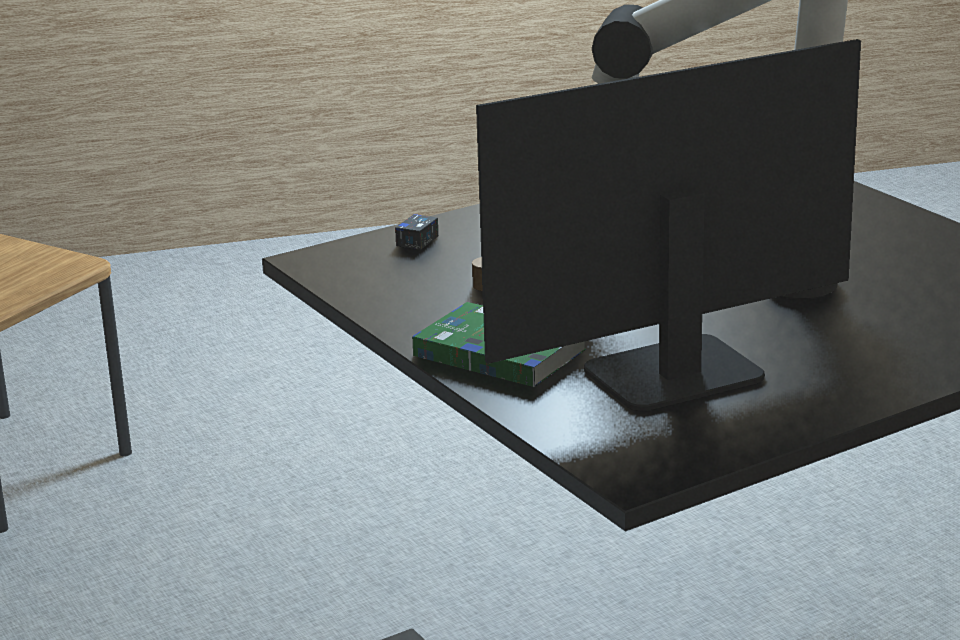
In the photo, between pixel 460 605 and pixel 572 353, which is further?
pixel 460 605

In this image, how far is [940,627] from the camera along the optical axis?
3422mm

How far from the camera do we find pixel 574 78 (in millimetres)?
5338

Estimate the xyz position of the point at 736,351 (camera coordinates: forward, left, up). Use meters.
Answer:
(2.686, -0.372, -0.046)

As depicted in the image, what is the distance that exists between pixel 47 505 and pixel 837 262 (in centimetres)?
196.9

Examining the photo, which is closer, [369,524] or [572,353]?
[572,353]

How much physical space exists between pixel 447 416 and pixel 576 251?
181.0 centimetres

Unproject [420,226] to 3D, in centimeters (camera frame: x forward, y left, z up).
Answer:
(311.4, 10.0, 15.7)

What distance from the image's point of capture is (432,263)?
3055mm

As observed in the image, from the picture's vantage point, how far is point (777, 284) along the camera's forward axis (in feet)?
8.737

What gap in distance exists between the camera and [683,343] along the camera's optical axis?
8.515 ft

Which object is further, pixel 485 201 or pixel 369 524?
pixel 369 524

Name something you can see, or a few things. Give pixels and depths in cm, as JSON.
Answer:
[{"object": "monitor", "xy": [665, 212], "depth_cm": 251.3}]

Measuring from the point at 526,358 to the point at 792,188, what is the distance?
445 mm

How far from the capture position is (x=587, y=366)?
2656 mm

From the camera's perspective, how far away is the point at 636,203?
8.228 ft

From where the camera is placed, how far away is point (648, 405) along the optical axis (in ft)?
8.336

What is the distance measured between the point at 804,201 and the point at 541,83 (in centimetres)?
275.5
